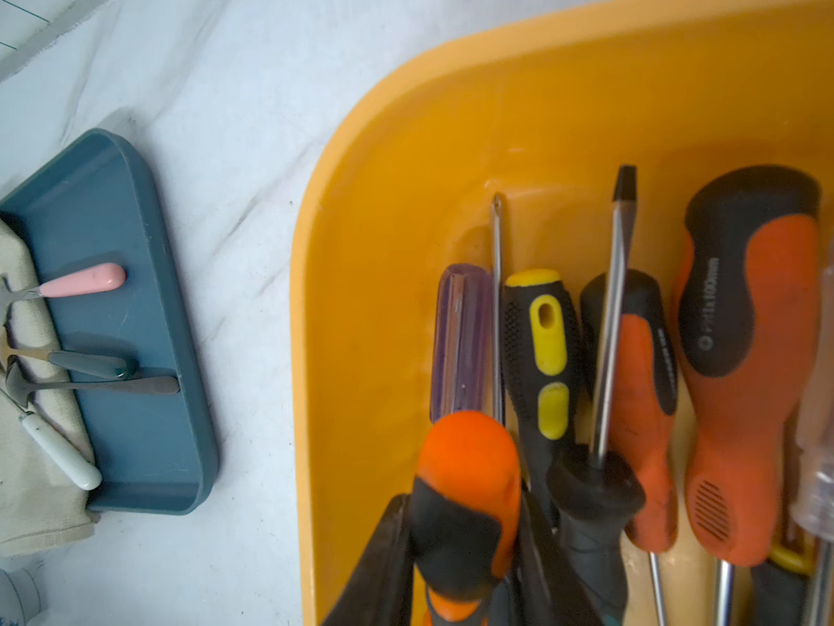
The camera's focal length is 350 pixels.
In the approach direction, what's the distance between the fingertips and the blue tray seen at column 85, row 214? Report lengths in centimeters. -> Looks like 18.0 centimeters.
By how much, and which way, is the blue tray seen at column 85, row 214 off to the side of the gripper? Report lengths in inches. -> Roughly 10.3 inches to the left.
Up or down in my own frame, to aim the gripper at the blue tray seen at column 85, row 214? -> Go up.
